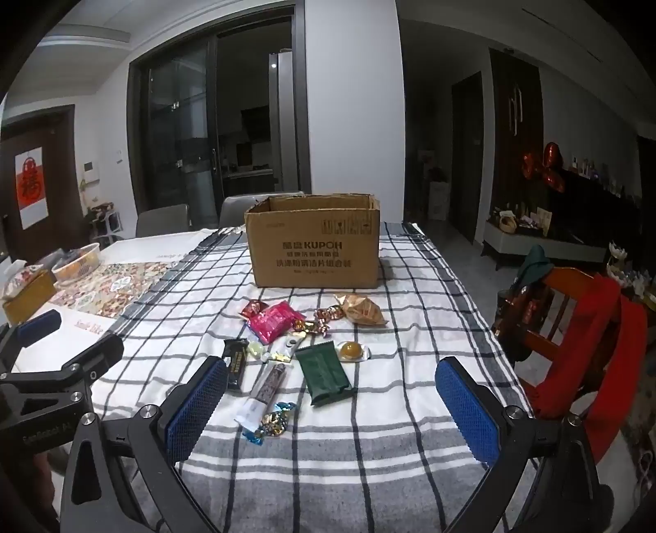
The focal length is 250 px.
Which would need a bigger patch of clear table to be put down, the cardboard box at pixel column 304, row 241 or the green packet at pixel column 326, row 380?
Answer:
the cardboard box
Would the pink packet at pixel column 276, row 319 slide through a gap that the cardboard box at pixel column 304, row 241 only barely fits through?
Answer:
yes
